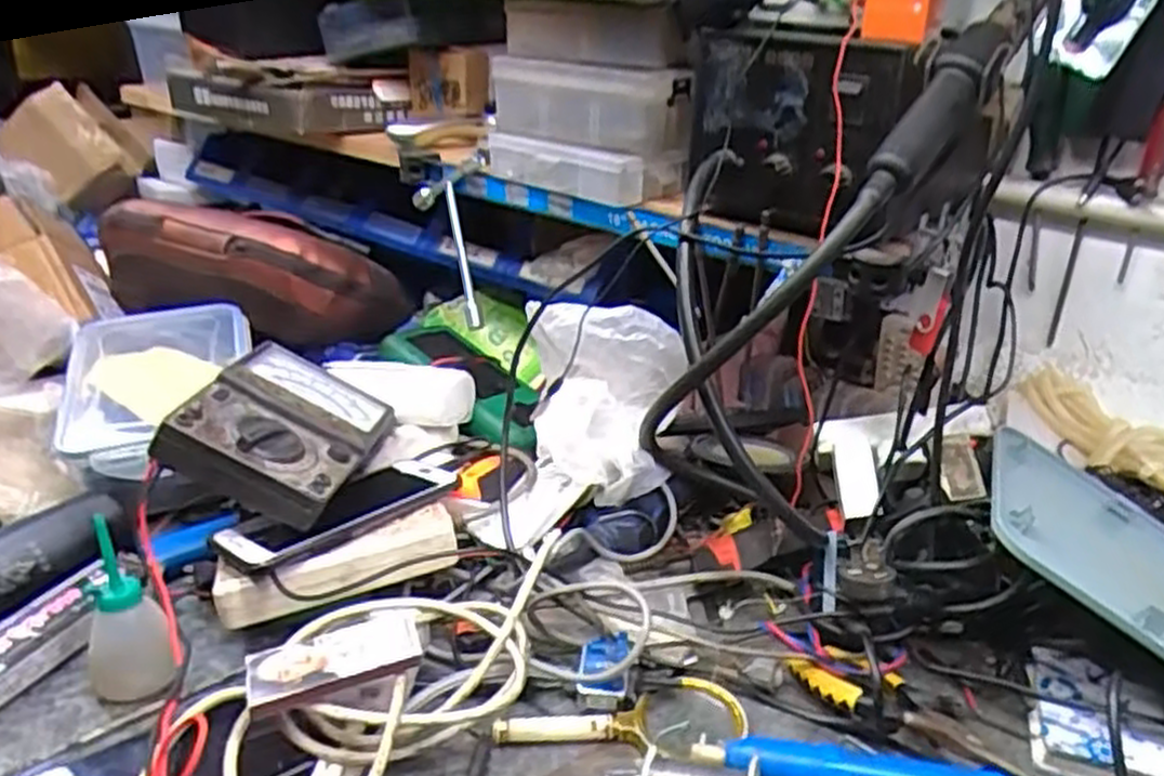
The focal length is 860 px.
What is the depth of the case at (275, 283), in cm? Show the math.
Opposite edges: (99, 240), (413, 311)
Actual span: about 29.3 cm
Span in pixels = sqrt((413 - 99)^2 + (311 - 240)^2) = 322 px
Depth = focal length * actual span / span in pixels = 860 * 29.3 / 322 = 78.3 cm
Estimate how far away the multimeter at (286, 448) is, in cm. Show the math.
Opposite edges: (196, 392), (352, 477)
Actual span: about 12.8 cm
Span in pixels = sqrt((352 - 196)^2 + (477 - 392)^2) = 178 px
Depth = focal length * actual span / span in pixels = 860 * 12.8 / 178 = 61.8 cm
